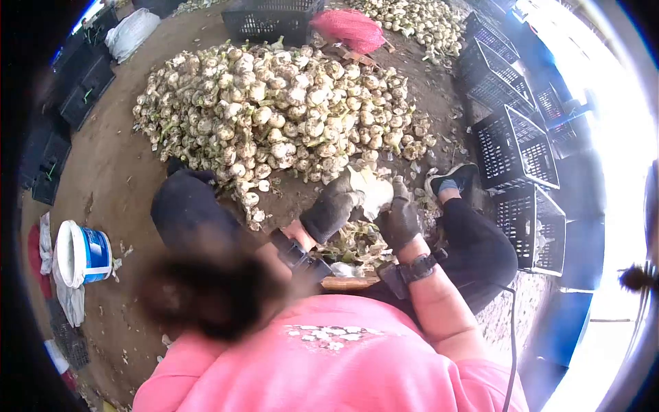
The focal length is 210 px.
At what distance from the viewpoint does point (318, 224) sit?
1.040 feet

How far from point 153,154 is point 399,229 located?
92.7cm

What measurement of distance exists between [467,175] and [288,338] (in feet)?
2.631

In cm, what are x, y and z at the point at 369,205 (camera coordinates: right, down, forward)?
(5.0, -1.2, 34.6)

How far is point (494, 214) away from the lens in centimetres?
69.2

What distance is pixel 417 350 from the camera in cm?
17.1

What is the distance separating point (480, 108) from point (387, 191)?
91.2cm

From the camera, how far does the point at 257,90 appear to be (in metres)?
0.489

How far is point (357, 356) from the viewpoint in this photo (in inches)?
6.45

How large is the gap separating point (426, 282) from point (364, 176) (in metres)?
0.203

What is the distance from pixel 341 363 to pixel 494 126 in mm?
923

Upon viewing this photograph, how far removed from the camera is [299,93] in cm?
50.7

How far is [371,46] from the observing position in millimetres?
569

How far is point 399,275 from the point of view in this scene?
1.102 ft

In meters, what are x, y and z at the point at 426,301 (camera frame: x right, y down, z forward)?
(0.147, 0.151, 0.314)

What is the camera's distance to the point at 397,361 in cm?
15.9

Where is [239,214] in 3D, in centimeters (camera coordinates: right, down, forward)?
(-31.5, 0.5, 61.7)

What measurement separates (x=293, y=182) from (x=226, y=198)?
0.763ft
